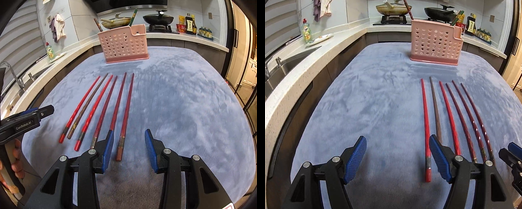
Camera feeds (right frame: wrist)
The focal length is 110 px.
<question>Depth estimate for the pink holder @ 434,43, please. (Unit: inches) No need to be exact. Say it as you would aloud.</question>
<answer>twelve inches</answer>
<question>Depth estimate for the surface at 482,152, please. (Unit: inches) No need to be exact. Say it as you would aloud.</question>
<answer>five inches</answer>
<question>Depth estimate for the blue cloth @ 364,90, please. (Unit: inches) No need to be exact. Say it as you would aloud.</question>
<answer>ten inches</answer>
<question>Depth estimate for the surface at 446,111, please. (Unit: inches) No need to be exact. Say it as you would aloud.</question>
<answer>eight inches</answer>
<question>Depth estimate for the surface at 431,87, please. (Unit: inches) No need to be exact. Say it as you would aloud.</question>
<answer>ten inches</answer>
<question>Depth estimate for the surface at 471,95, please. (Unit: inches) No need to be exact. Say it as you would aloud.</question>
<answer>nine inches</answer>
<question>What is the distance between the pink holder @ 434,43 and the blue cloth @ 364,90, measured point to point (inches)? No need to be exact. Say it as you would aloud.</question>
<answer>ten inches</answer>
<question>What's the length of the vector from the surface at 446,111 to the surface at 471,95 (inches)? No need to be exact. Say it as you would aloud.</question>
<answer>four inches</answer>
